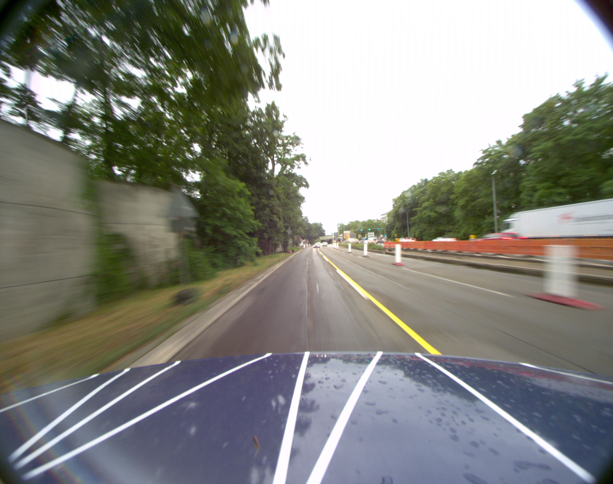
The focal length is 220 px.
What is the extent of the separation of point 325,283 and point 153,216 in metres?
7.19

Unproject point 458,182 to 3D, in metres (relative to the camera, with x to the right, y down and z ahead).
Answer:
(30.65, -12.68, 43.77)

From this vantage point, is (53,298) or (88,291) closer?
(53,298)

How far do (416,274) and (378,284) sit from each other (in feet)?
9.75

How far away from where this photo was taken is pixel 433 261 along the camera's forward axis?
15.4 m

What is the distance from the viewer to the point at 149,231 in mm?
8143

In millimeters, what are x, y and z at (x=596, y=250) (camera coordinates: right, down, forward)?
(13180, 296, 9813)

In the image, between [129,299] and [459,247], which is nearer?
[129,299]

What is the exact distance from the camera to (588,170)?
2030 cm

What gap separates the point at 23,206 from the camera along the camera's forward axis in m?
4.08

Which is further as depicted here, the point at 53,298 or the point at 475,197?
the point at 475,197

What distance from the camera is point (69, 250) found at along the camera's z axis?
15.9 feet

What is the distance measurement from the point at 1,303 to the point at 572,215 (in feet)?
96.8

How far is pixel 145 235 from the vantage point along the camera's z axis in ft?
26.2

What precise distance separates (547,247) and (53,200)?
66.5ft

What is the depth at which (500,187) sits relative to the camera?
120 ft

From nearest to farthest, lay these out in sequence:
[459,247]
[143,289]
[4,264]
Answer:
1. [4,264]
2. [143,289]
3. [459,247]

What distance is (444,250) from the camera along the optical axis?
70.8 ft

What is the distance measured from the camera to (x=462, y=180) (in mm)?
39341

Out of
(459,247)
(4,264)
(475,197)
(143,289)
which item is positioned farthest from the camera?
(475,197)

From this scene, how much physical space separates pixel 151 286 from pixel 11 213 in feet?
15.1

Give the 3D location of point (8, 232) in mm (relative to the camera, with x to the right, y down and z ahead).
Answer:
(-5383, -220, 3870)

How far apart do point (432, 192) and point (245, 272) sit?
48.3m
